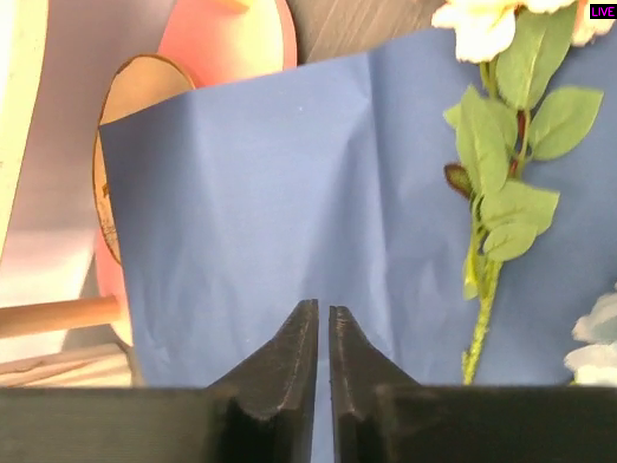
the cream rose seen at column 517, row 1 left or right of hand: right
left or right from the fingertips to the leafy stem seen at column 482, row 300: right
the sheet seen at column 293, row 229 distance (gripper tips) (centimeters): 20.3
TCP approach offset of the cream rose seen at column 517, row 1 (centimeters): 15.2
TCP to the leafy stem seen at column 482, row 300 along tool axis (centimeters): 6.8
